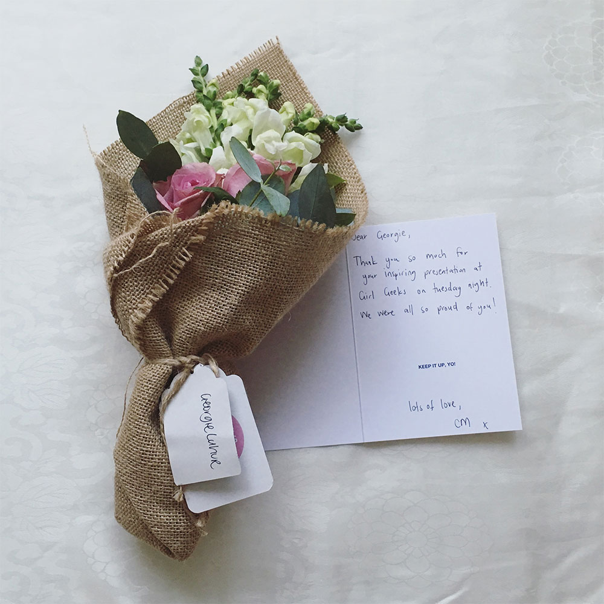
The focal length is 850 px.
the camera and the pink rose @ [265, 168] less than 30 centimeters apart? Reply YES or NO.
NO.

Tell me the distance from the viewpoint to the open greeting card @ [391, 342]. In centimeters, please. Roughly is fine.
64 centimeters.

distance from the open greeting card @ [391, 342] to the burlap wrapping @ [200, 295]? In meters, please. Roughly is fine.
0.16 meters.

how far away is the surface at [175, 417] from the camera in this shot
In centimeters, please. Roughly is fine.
57 centimeters.

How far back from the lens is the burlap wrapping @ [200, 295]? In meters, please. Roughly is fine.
0.57 meters.

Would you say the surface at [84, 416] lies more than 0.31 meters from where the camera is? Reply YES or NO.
YES.

